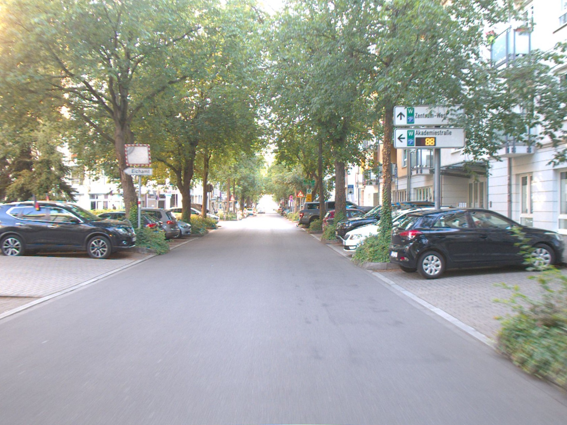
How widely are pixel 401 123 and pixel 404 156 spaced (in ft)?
85.8

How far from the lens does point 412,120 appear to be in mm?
15296

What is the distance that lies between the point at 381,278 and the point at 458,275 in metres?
1.73

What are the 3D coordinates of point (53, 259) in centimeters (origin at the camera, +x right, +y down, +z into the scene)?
(-694, 136, 1747)

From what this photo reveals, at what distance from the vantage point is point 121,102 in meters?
20.8

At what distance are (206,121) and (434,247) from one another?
2303 cm

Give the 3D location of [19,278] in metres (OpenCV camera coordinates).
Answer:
(-5.98, 1.43, 13.12)

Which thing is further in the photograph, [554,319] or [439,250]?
[439,250]

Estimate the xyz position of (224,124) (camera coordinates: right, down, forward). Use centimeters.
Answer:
(-297, -420, 2902)

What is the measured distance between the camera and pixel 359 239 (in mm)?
19167

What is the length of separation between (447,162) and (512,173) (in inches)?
324

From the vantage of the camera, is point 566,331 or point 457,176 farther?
point 457,176

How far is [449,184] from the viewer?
31191 millimetres

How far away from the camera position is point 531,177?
21.3 metres

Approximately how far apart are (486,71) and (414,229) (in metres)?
4.28

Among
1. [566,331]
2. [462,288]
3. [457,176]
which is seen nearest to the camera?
[566,331]

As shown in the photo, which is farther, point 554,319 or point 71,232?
point 71,232

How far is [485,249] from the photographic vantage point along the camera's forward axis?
1313 cm

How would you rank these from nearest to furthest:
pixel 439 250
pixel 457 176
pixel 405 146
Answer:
pixel 439 250 → pixel 405 146 → pixel 457 176

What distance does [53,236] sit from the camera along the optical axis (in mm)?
18088

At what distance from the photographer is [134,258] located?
61.6 ft

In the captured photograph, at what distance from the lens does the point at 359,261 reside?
1700 centimetres

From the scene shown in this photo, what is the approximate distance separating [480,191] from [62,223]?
67.2ft
